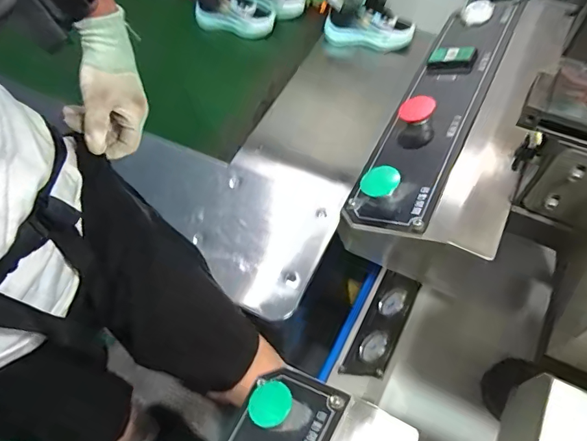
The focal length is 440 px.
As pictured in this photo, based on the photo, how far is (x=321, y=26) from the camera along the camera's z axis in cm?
110.4

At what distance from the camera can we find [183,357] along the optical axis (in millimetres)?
603

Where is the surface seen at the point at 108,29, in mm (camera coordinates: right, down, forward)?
(-193, -198, 465)

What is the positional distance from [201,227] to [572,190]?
0.564 m

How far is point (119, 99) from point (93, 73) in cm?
3.6

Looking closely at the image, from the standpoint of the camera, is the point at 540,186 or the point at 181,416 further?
the point at 181,416

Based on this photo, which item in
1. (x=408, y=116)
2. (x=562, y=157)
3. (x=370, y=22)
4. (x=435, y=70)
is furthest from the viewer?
(x=370, y=22)

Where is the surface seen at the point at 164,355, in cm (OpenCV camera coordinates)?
(-17.8, 18.6, 60.2)

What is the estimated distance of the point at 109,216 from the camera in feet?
1.898

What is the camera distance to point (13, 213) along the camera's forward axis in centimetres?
39.4

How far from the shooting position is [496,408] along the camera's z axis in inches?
22.63

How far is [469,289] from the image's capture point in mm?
648

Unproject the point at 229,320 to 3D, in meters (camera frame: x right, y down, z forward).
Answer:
(-0.091, 0.143, 0.625)

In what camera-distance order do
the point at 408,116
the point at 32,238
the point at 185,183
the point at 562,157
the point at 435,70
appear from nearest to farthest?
1. the point at 562,157
2. the point at 32,238
3. the point at 408,116
4. the point at 435,70
5. the point at 185,183

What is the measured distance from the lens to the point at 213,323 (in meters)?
0.619

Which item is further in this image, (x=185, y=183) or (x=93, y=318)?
(x=185, y=183)

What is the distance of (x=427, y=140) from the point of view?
0.503 meters

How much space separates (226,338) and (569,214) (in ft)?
1.444

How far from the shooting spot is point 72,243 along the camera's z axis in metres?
0.474

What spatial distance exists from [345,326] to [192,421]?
78.0 centimetres

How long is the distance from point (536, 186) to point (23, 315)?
489 millimetres

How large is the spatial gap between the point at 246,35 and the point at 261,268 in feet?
2.145

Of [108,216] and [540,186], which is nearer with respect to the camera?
[540,186]
